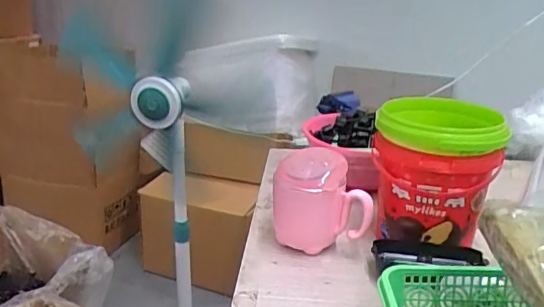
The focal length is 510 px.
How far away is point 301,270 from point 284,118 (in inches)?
49.47

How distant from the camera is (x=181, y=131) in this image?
116.9 centimetres

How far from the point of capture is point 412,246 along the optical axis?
53.7 centimetres

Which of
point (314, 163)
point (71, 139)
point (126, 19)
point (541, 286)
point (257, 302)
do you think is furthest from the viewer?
point (71, 139)

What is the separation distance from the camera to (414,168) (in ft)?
1.69

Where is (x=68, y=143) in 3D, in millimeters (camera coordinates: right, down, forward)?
(-655, -31, 1644)

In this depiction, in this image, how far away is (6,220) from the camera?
126.7 centimetres

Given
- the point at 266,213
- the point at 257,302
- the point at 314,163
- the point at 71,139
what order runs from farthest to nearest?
the point at 71,139
the point at 266,213
the point at 314,163
the point at 257,302

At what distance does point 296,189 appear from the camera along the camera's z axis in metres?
0.54

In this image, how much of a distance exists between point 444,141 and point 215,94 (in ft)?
4.99

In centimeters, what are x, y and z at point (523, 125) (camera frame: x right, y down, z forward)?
(42.0, -4.7, 85.2)

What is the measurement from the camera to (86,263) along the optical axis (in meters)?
1.07

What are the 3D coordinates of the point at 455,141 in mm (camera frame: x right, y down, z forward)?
(174, -11, 485)

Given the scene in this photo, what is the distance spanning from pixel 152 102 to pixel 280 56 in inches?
26.77

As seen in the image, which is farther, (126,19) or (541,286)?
(126,19)

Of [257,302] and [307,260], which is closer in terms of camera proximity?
[257,302]

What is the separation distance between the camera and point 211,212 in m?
1.66

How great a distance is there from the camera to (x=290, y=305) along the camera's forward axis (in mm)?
479

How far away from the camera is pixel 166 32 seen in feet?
3.34

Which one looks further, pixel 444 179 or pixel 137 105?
pixel 137 105

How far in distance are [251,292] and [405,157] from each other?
205 mm

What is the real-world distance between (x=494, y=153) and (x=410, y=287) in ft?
0.55

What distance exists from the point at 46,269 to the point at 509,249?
116.5cm
